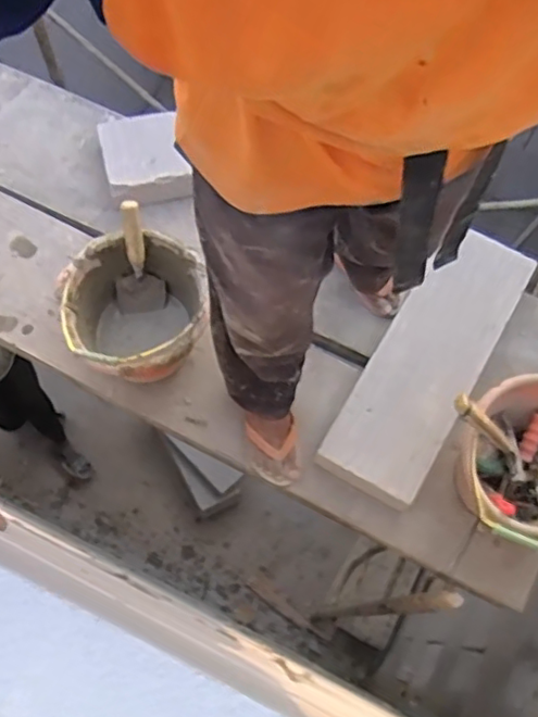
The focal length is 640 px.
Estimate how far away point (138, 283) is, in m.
1.196
